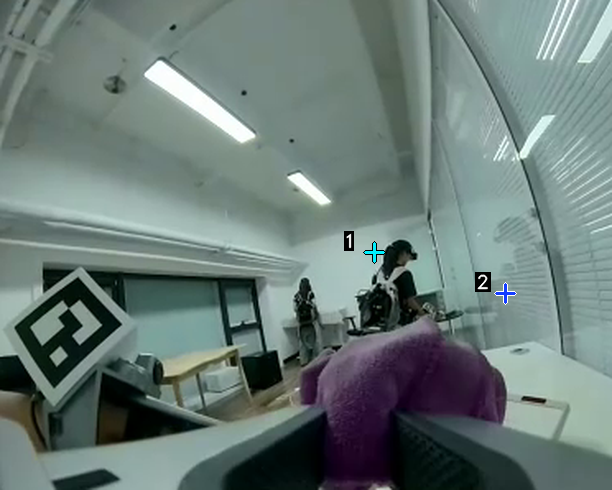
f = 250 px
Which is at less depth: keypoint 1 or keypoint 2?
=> keypoint 2
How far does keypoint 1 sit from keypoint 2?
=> approximately 3.88 metres
